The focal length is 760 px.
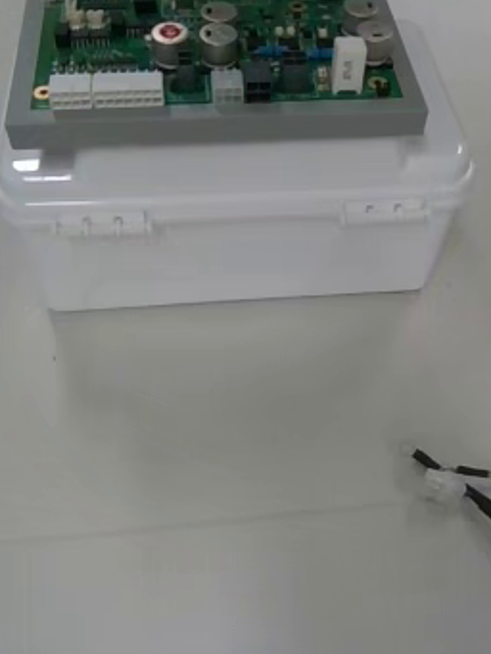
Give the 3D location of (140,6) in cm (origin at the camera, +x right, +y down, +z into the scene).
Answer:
(-5.5, -16.9, 39.8)

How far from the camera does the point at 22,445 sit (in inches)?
16.37

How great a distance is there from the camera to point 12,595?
37.1cm

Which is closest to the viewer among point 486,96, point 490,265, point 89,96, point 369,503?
point 89,96

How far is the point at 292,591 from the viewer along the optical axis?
1.213ft

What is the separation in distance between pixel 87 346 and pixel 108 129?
0.151 m

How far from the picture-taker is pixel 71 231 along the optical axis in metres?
0.384

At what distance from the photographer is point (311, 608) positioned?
365 mm

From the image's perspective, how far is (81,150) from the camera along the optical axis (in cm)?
36.7

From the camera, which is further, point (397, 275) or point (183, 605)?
point (397, 275)

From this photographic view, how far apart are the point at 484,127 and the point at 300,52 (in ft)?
0.856

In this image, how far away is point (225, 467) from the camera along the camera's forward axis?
1.341ft

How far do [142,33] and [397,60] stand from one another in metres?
0.131

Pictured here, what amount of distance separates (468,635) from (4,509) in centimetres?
23.8

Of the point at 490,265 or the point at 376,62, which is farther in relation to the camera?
the point at 490,265

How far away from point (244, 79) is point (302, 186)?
58mm

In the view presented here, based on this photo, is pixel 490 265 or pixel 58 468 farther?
pixel 490 265

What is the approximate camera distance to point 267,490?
401 mm

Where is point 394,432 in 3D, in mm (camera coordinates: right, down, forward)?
(84, 59, 420)

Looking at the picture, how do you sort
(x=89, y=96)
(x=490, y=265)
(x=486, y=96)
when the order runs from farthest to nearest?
(x=486, y=96) → (x=490, y=265) → (x=89, y=96)

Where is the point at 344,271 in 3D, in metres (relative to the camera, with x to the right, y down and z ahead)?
(0.058, -0.033, 0.435)

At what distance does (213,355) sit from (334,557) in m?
0.137

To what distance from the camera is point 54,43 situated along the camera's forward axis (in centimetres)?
38.1
